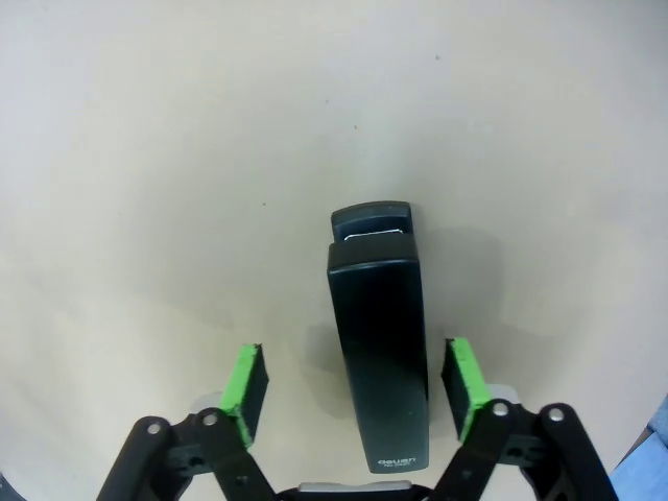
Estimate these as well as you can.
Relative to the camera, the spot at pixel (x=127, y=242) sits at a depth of 17.4 centimeters.
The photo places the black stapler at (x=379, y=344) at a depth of 11.6 centimeters.
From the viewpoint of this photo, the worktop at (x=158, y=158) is 16.1 centimeters away.
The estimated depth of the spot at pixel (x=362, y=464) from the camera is 19.5 centimeters.
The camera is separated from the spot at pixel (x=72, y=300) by 19.0 centimeters.
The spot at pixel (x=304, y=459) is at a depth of 19.9 centimeters.
